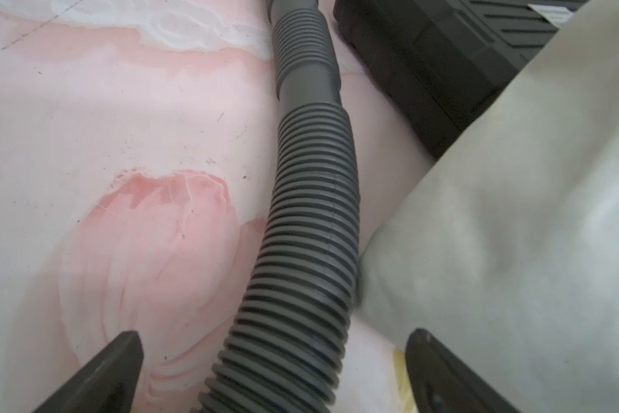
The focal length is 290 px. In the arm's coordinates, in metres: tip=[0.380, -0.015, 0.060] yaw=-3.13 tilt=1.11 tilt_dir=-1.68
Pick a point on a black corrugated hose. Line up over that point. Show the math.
Black corrugated hose: at (266, 399)
Spot straight below the gripper: (271, 348)
Gap right in the image ≈ -0.002 m
Gap up in the image ≈ -0.013 m
Image right, in the arm's axes = (cos(yaw), sin(yaw)) = (cos(-3.13), sin(-3.13)) = (-1.000, -0.012)
Image up, in the arm's axes = (-sin(yaw), cos(yaw)) = (0.012, -1.000)
Move = gap right · image right + gap up · image up = -0.002 · (-1.000, -0.012) + (-0.013) · (0.012, -1.000) = (0.002, 0.013) m
Goal = tip + move = (0.380, -0.015) + (0.002, 0.013) = (0.382, -0.002) m
Length of the move = √(0.002² + 0.013²) = 0.013 m
Lined up before the move (within 0.02 m)? 0.013 < 0.02, so yes
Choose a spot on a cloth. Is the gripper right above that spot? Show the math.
Cloth: at (530, 254)
Spot straight below the gripper: (271, 348)
Gap right in the image ≈ 0.081 m
Gap up in the image ≈ 0.024 m
Image right, in the arm's axes = (cos(yaw), sin(yaw)) = (cos(-3.13), sin(-3.13)) = (-1.000, -0.012)
Image up, in the arm's axes = (-sin(yaw), cos(yaw)) = (0.012, -1.000)
Move = gap right · image right + gap up · image up = 0.081 · (-1.000, -0.012) + 0.024 · (0.012, -1.000) = (-0.081, -0.025) m
Goal = tip + move = (0.380, -0.015) + (-0.081, -0.025) = (0.299, -0.040) m
Length of the move = √((-0.081)² + (-0.025)²) = 0.085 m
Lined up (within 0.02 m)? 0.085 ≥ 0.02, so no
